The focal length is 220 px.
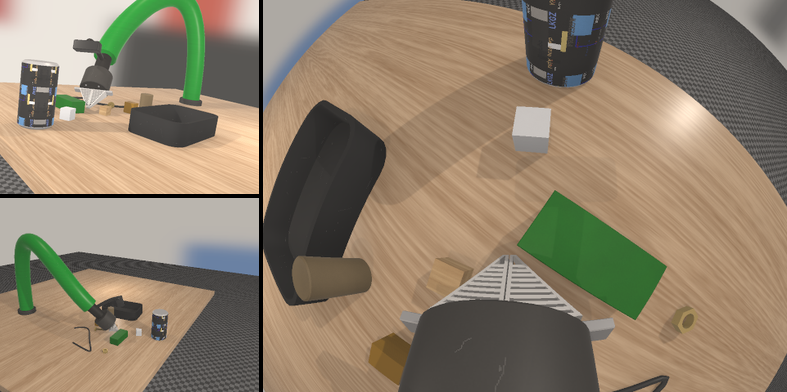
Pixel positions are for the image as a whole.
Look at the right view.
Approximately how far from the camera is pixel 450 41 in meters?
0.20

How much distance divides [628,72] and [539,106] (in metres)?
0.11

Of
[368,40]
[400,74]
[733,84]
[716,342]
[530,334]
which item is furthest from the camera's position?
[733,84]

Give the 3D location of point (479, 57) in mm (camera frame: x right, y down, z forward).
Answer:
(-48, -147, 191)

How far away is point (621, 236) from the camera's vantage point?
0.374 feet

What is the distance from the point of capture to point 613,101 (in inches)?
6.65

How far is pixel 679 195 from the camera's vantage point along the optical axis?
0.15 meters

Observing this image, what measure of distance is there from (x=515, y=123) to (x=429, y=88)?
119mm

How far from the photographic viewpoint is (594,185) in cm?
15.2

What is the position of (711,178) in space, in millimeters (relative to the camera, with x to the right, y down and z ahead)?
(173, -16, 147)

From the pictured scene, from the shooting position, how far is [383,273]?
0.474 ft

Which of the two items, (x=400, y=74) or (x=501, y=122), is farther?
(x=400, y=74)

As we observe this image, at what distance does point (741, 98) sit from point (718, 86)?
0.924 feet

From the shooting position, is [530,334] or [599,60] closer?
[530,334]

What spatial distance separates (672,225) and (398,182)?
0.751ft

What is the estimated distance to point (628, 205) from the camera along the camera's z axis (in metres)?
0.15

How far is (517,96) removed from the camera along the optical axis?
17.5 cm
